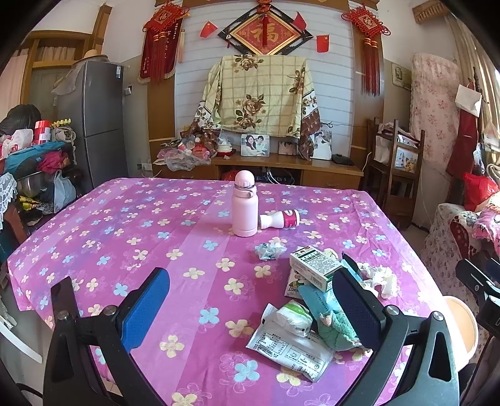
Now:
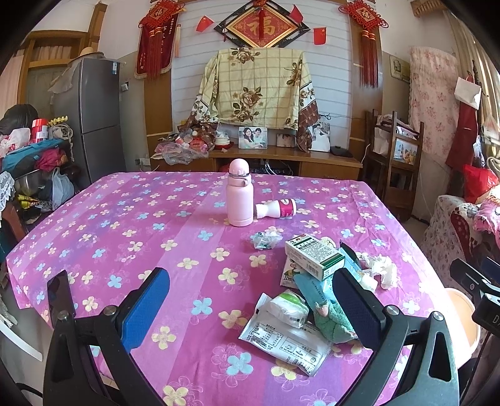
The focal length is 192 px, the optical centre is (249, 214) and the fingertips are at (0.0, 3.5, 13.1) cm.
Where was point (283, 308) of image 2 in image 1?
[289, 319]
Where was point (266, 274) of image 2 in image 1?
[271, 285]
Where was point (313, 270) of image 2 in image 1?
[317, 282]
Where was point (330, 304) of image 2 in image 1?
[333, 314]
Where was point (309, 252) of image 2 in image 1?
[314, 264]
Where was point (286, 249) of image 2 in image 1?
[291, 261]
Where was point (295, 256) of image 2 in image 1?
[299, 268]
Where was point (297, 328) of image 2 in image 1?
[302, 337]
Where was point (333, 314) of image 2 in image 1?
[336, 324]
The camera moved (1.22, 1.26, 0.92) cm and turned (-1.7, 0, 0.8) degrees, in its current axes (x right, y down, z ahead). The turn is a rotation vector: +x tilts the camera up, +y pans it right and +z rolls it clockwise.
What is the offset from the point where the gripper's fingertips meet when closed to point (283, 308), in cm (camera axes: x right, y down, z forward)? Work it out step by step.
In image 1: (289, 319)
Lens distortion: too large to triangulate
Depth by eye ≈ 22.8 cm
Right of the camera ≈ 4.5 cm
Down from the camera ≈ 12.4 cm
Offset = (right, down, depth) - fingertips = (4.5, 12.4, 22.8) - (0.0, 3.5, 13.1) = (4.5, 8.9, 9.7) cm
Would the fingertips close on that exact spot? no
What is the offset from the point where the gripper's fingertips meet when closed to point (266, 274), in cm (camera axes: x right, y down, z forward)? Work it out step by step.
In image 1: (271, 285)
Lens distortion: small
Corrected for the turn = (271, 285) rotated by (1.7, 0, -0.8) degrees = (272, 278)
Disparity in x = 272 - 266 = 6 px, too small to triangulate
Depth by eye ≈ 35.3 cm
Right of the camera ≈ 3.2 cm
Down from the camera ≈ 11.5 cm
Offset = (right, down, depth) - fingertips = (3.2, 11.5, 35.3) - (0.0, 3.5, 13.1) = (3.2, 8.0, 22.2) cm
Would the fingertips close on that exact spot? no
